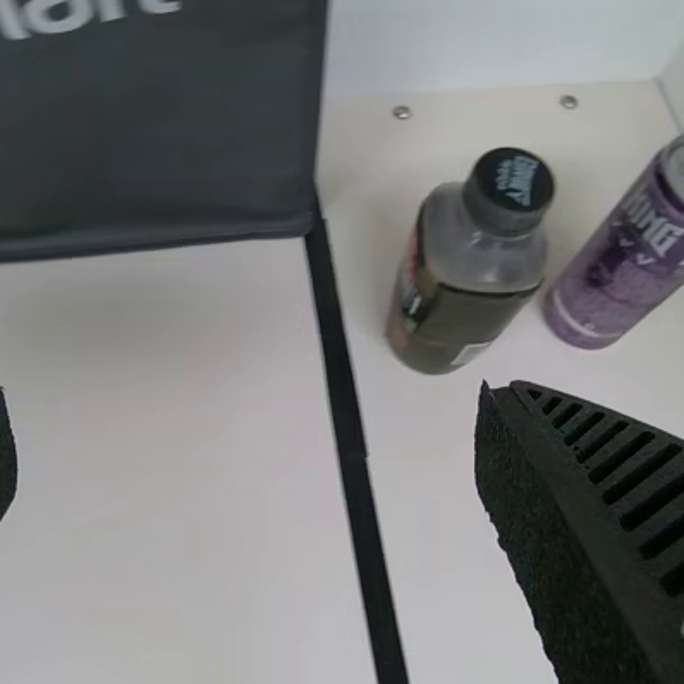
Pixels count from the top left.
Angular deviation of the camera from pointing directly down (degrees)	26°
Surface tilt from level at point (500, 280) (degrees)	61°
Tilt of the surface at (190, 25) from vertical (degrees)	3°
